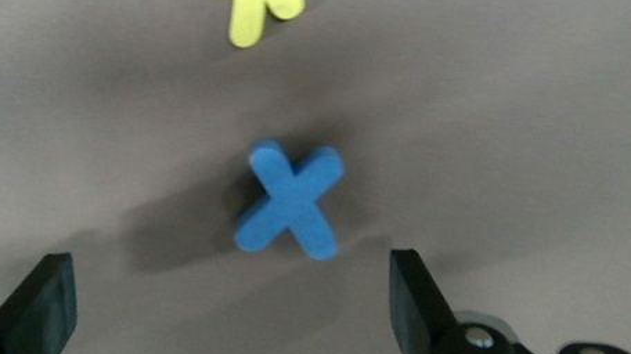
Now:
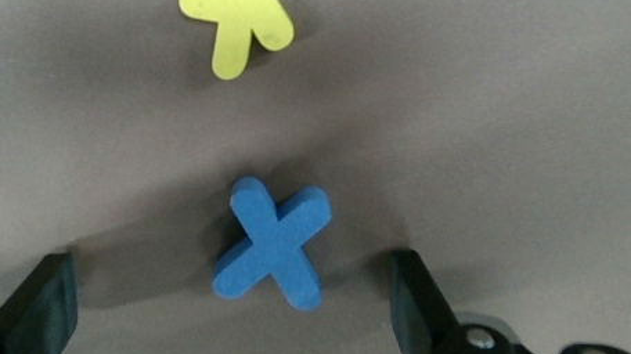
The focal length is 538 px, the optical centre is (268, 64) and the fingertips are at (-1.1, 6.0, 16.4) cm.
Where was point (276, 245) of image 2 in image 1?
[293, 200]
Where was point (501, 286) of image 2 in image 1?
[501, 263]
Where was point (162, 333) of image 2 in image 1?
[188, 290]
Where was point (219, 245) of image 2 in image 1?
[240, 202]
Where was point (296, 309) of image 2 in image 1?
[313, 259]
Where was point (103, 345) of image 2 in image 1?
[127, 313]
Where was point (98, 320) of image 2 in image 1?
[125, 287]
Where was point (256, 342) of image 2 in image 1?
[277, 292]
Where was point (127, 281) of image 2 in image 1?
[153, 244]
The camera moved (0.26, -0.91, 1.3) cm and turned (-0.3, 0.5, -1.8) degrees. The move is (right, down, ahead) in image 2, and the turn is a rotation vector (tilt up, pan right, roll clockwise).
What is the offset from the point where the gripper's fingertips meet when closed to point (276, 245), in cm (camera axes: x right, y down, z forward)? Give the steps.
Same point in image 1: (293, 200)
Lens distortion: small
Without the rotation = (293, 200) rotated by (0.3, -0.5, 1.8) degrees = (284, 198)
Shift in y = 198 − 245 = -47 px
Pixels from centre = 198 − 64 = 134 px
Depth = (focal length × move down − pixels from centre × move ahead) ÷ shift = (538 × (-0.91) − 134 × 1.3) ÷ (-47) = (-489.58 − 174.2) ÷ (-47) = -663.78 ÷ (-47) = 14.1 cm
Right of the camera = (x − centre x) × depth ÷ focal length = (276 − 268) × 14.1 ÷ 538 = 0.2 cm
Down from the camera = (y − centre y) × depth ÷ focal length = (245 − 64) × 14.1 ÷ 538 = 4.7 cm
From the fingertips = (right, down, depth) − fingertips = (0.2, 4.7, 14.1) − (-1.1, 6.0, 16.4) = (1.3, -1.3, -2.3) cm
Between the fingers? maybe
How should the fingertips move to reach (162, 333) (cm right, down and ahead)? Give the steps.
Same point in image 1: (188, 290)
Lens distortion: small
Without the rotation = (188, 290) rotated by (0.3, -0.5, 1.8) degrees = (176, 284)
Shift in y = 284 − 333 = -49 px
Pixels from centre = 284 − 64 = 220 px
Depth = (focal length × move down − pixels from centre × move ahead) ÷ shift = (538 × (-0.91) − 220 × 1.3) ÷ (-49) = (-489.58 − 286) ÷ (-49) = -775.58 ÷ (-49) = 15.8 cm
Right of the camera = (x − centre x) × depth ÷ focal length = (162 − 268) × 15.8 ÷ 538 = -3.1 cm
Down from the camera = (y − centre y) × depth ÷ focal length = (333 − 64) × 15.8 ÷ 538 = 7.9 cm
From the fingertips = (right, down, depth) − fingertips = (-3.1, 7.9, 15.8) − (-1.1, 6.0, 16.4) = (-2.0, 1.9, -0.6) cm
Between the fingers? no
